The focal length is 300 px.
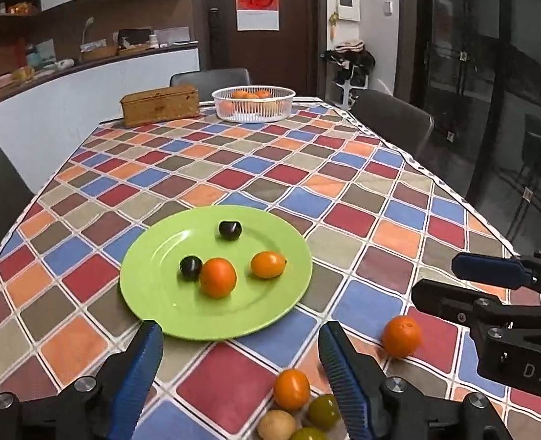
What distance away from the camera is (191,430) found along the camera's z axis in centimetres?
19.0

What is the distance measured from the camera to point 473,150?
136.4 cm

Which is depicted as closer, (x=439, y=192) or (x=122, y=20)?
(x=439, y=192)

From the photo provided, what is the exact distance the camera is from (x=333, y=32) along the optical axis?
2.00 m

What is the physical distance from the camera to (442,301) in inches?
4.94

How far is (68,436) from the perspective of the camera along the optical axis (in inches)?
1.80

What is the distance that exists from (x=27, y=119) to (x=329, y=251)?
4.966 feet

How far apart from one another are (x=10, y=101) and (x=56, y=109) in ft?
1.55

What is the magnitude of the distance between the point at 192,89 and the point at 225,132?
249 millimetres

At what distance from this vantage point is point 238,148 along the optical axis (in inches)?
26.62

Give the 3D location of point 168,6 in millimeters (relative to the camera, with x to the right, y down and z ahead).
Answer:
(-657, -1524, 1634)

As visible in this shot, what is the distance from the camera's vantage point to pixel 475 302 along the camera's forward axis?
4.17 inches

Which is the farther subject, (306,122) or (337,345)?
(306,122)

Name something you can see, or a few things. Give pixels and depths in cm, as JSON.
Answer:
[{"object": "small orange fruit", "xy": [292, 389], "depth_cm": 20.3}, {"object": "green plate", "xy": [156, 289], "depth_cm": 30.7}, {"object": "round orange", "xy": [401, 335], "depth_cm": 24.1}, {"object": "desk", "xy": [342, 191], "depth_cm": 51.3}]

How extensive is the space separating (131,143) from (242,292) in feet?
2.06

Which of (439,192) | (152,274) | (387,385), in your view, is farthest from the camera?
(439,192)

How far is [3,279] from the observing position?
310mm

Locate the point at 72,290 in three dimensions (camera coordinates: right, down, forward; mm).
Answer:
(-245, 83, 307)
